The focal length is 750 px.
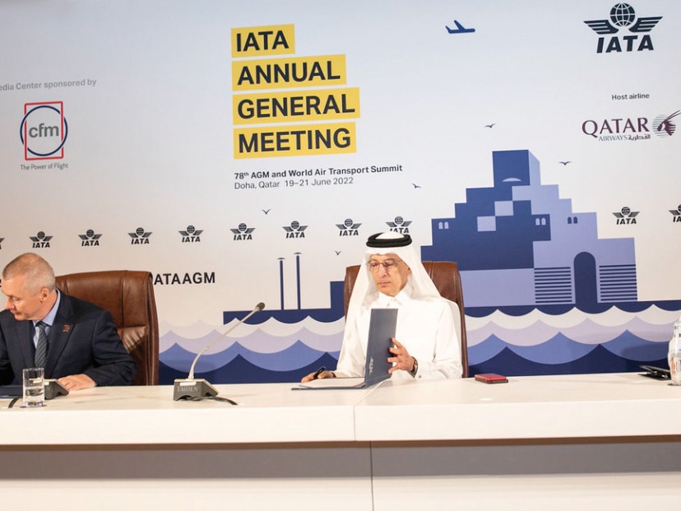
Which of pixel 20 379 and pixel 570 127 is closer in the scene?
pixel 20 379

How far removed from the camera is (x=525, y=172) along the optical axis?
4169mm

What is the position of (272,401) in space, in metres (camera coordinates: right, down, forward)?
(-0.17, 0.38, 1.95)

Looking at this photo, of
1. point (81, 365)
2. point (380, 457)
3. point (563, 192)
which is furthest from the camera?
point (563, 192)

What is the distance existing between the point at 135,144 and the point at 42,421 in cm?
291

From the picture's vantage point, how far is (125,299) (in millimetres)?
3345

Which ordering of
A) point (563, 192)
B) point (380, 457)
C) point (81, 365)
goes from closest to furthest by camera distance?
point (380, 457) < point (81, 365) < point (563, 192)

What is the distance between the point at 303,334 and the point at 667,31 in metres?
2.68

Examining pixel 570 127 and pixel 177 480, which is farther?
pixel 570 127

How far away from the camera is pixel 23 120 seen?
4.64 meters

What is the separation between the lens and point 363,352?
3506 mm

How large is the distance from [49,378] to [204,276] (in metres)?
1.35

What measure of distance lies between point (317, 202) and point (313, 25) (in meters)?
1.05

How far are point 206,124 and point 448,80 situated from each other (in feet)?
4.73

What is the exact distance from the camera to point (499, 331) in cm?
417

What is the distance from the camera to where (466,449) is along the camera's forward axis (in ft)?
5.72

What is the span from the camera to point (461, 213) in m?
4.21

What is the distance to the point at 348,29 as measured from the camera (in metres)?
4.38

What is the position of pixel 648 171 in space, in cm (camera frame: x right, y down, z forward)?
(173, -47, 409)

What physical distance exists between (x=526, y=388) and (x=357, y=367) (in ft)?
5.23

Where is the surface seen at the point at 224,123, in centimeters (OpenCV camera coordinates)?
(-67, -77, 443)

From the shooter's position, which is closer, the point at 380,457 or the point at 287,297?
the point at 380,457

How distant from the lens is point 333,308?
4300 millimetres
